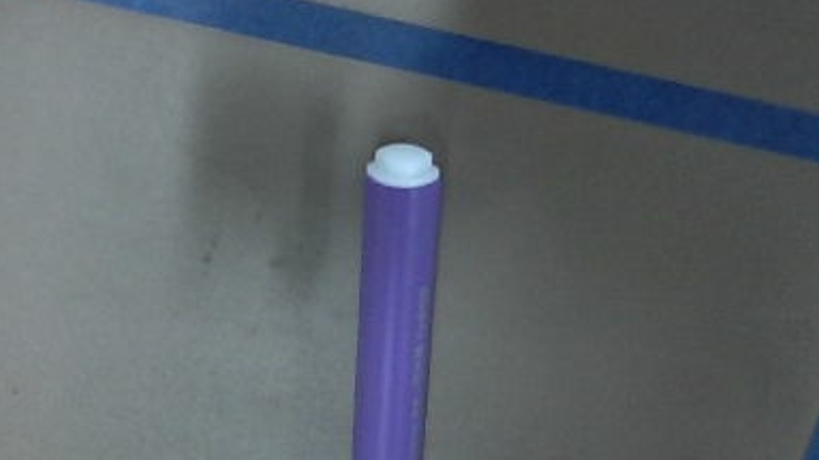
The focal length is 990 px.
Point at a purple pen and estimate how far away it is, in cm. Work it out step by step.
Position in the image: (403, 193)
Endpoints: (356, 403), (424, 406)
Apparent size = sqrt((424 - 356)**2 + (406 - 403)**2) = 68 px
Actual size ~ 1.5 cm
Distance = focal length * actual size / apparent size = 990 * 1.5 / 68 = 21.8 cm
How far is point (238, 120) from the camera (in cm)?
21.0
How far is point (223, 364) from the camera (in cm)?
22.5
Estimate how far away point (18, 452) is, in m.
0.233
